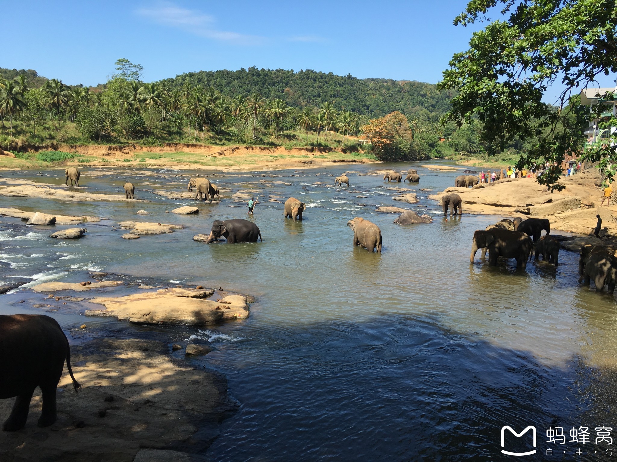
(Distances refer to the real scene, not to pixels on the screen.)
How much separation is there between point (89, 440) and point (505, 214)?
28749mm

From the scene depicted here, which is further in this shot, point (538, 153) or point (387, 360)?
point (538, 153)

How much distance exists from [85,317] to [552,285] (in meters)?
13.6

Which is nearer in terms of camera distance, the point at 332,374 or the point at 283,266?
the point at 332,374

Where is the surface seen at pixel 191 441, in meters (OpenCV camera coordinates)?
(-1.60, 2.88, 6.23)

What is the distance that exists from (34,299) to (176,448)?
8.00 meters

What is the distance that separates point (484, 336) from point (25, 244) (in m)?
17.2

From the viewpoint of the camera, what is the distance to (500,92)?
11.3m

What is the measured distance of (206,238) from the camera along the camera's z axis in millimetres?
19797

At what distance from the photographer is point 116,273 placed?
14789 millimetres

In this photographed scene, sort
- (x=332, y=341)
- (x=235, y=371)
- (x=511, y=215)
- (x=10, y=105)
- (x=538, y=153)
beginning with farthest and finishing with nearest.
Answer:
(x=10, y=105), (x=511, y=215), (x=538, y=153), (x=332, y=341), (x=235, y=371)

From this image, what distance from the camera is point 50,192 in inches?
1235

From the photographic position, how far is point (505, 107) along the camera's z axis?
37.9ft

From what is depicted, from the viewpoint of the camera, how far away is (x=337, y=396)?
7750 mm

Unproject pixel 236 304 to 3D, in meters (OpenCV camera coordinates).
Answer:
(-1.86, 1.90, 11.78)

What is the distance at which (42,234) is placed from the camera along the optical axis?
784 inches

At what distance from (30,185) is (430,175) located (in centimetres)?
4688

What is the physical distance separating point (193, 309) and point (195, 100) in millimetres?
74613

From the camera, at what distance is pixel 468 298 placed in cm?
1323

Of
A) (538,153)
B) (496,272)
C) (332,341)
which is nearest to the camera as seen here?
(332,341)

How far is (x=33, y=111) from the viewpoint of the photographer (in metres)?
61.5

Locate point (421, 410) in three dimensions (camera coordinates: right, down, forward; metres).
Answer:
(1.84, 2.93, 7.44)

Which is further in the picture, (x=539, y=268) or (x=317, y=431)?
(x=539, y=268)
